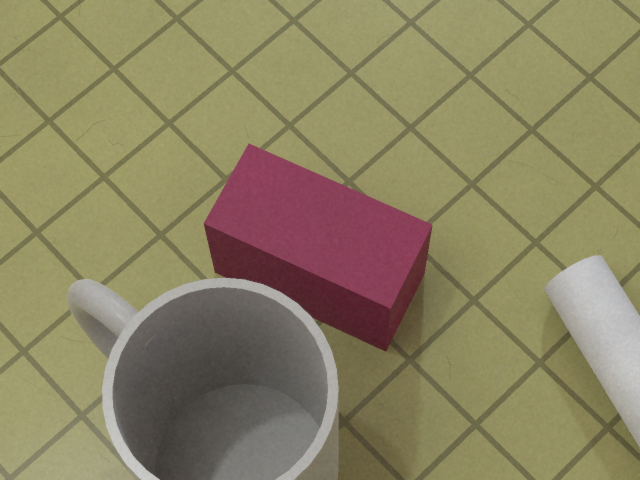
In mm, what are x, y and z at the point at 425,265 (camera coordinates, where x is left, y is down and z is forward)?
(-39, 10, 527)

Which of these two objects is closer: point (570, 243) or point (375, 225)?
point (375, 225)

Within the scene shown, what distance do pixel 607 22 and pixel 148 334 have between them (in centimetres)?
25.4

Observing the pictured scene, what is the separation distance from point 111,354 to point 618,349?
18.7 centimetres

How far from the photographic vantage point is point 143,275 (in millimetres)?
538

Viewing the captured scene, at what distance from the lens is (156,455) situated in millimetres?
506

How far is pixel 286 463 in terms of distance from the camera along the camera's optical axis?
506mm

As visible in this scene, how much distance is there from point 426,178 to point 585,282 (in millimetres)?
80

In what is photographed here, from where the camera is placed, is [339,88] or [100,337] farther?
[339,88]

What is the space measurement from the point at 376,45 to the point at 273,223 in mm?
117

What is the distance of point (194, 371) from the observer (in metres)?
0.49

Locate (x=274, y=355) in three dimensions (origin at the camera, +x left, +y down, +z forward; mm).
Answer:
(15, 39, 474)

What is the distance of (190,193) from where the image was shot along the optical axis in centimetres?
55.0

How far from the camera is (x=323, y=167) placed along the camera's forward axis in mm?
554

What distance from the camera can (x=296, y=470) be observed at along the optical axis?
400mm

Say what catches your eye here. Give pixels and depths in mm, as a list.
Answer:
- block [318,245]: 489 mm

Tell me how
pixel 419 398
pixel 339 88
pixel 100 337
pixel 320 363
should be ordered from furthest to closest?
1. pixel 339 88
2. pixel 419 398
3. pixel 100 337
4. pixel 320 363

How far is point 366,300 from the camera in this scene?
0.48 metres
